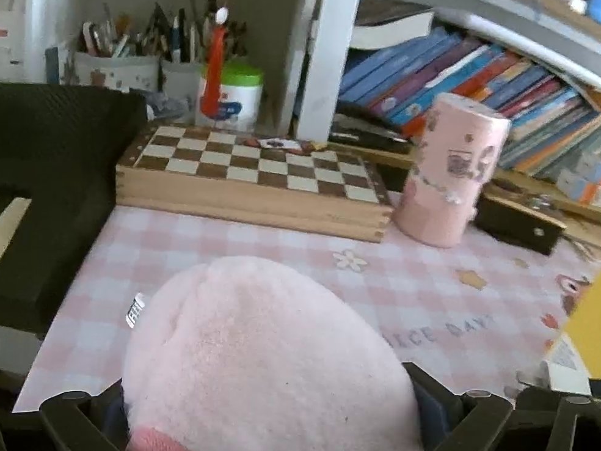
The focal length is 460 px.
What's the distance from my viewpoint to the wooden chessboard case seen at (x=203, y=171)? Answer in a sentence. The range from the camera to the wooden chessboard case seen at (x=203, y=171) is 44.7 centimeters.
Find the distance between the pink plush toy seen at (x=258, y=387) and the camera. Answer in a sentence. Measured from the camera, the pink plush toy seen at (x=258, y=387) is 9.5 centimeters away.
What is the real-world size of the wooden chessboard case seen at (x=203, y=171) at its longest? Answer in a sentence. At its longest, the wooden chessboard case seen at (x=203, y=171) measures roughly 28.0 centimeters.
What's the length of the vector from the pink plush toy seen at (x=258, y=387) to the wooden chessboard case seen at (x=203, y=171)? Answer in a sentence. The real-world distance between the pink plush toy seen at (x=258, y=387) and the wooden chessboard case seen at (x=203, y=171) is approximately 37.8 centimeters.
